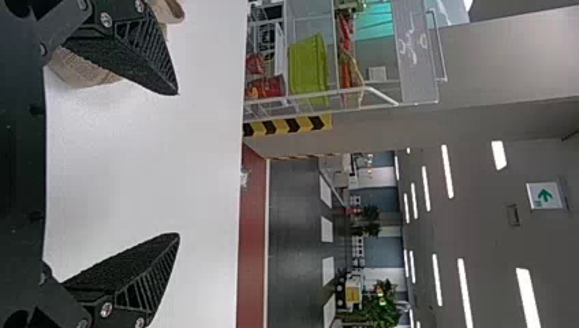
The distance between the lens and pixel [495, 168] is 3.89m.
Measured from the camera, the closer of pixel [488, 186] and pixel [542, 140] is pixel [542, 140].
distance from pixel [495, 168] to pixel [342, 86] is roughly 3.39m
